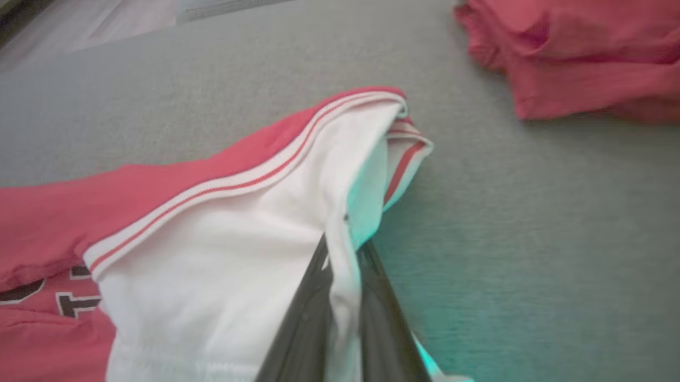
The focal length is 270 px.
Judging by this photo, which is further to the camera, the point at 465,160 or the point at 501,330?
the point at 465,160

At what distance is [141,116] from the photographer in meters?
0.203

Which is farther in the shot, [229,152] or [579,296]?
[229,152]

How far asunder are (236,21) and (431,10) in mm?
186

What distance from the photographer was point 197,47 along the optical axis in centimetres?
25.2

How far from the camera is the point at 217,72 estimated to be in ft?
0.727

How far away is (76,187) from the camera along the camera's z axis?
0.155m

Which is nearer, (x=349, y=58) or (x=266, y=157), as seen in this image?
(x=266, y=157)

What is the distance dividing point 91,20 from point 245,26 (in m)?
1.967

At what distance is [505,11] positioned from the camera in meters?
0.148

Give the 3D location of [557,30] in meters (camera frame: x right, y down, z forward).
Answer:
(0.098, -0.073, 0.121)

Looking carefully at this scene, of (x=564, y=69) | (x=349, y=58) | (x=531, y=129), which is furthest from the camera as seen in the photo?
(x=349, y=58)

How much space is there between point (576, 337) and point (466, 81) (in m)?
0.157

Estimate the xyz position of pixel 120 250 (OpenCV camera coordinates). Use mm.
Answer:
(-99, 27, 117)

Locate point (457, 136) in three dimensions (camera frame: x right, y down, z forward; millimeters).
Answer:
(69, -32, 158)

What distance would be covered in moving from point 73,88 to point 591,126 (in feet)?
1.355

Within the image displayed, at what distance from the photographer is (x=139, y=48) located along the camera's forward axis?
0.897ft

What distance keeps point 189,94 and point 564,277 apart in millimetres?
261

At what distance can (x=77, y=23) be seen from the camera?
1531mm

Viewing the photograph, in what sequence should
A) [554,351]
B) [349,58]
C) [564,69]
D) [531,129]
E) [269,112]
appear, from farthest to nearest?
[349,58] > [269,112] > [531,129] > [564,69] > [554,351]

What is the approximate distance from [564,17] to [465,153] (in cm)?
7.2

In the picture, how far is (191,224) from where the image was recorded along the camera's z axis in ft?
0.395

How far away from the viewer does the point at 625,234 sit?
12.0 cm
